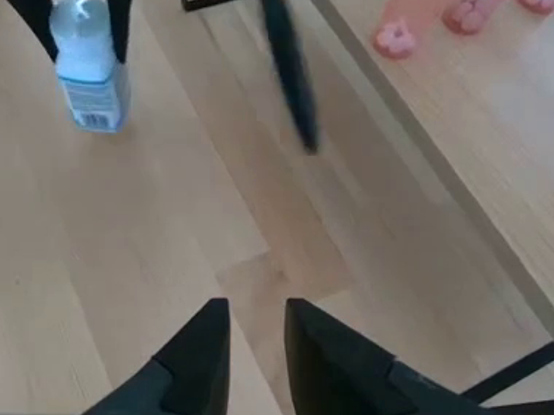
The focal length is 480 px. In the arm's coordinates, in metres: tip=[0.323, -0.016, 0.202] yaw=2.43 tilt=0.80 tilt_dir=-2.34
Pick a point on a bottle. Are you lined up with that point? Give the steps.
Bottle: at (88, 67)
Going straight down, the gripper lands at: (202, 413)
Gap right in the picture ≈ -0.080 m
Gap up in the picture ≈ 0.202 m
Picture right, in the arm's axes = (cos(yaw), sin(yaw)) = (cos(2.43), sin(2.43)) = (-0.757, 0.653)
Picture up, in the arm's axes = (-sin(yaw), cos(yaw)) = (-0.653, -0.757)
Move = gap right * picture right + gap up * picture up = -0.080 * (-0.757, 0.653) + 0.202 * (-0.653, -0.757) = (-0.071, -0.205) m
New position = tip + move = (0.323, -0.016) + (-0.071, -0.205) = (0.252, -0.221) m
Distance to move = sqrt((-0.071)^2 + (-0.205)^2) = 0.217 m
Lined up (within 0.02 m)? 0.217 >= 0.02, so no
